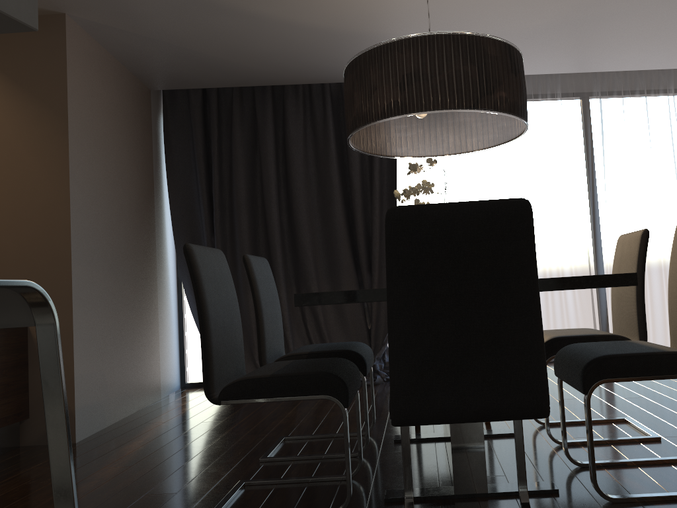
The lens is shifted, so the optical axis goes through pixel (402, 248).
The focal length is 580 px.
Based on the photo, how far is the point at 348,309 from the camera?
5028 mm

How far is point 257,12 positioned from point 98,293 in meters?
2.01

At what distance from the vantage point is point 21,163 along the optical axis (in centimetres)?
339

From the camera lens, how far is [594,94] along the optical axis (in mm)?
5470

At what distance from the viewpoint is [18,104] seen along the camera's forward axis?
3.42m

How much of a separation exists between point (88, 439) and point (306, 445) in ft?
4.57

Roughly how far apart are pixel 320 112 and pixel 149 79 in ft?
4.54

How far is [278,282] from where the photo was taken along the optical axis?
484cm

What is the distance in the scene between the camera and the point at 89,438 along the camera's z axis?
338cm

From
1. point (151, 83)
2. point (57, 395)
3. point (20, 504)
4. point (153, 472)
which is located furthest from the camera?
point (151, 83)

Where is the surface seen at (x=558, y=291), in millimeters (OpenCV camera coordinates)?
(1428, 394, 5309)

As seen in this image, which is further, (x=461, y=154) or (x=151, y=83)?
(x=151, y=83)

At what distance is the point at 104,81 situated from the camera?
3913mm

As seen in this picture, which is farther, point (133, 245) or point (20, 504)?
point (133, 245)

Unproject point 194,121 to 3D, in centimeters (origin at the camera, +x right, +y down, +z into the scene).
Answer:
(-179, -109, 499)

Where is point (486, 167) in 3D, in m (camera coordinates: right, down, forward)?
(0.77, -0.74, 5.30)

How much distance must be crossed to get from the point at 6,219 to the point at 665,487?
3629 mm

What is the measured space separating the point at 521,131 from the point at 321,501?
1.73 meters

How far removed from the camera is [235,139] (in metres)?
4.98

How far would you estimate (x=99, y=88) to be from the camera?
12.6ft

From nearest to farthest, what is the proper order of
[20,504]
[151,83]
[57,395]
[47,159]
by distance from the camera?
[57,395] < [20,504] < [47,159] < [151,83]

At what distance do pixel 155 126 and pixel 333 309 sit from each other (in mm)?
2128

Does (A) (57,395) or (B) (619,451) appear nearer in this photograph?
(A) (57,395)
